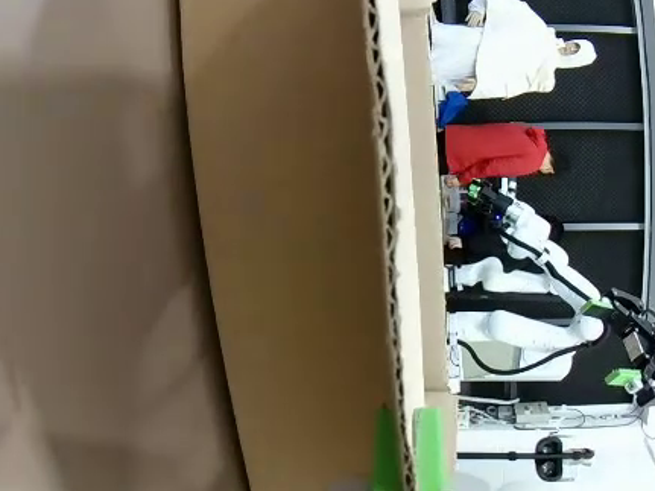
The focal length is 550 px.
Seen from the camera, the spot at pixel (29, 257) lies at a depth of 0.150m.
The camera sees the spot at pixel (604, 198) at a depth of 4.205m.
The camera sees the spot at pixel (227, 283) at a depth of 0.229m.
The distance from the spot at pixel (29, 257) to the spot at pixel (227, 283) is 0.093m.
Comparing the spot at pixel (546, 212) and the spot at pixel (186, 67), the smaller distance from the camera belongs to the spot at pixel (186, 67).
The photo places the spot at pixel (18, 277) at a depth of 0.145m.
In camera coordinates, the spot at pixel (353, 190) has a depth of 0.195m.
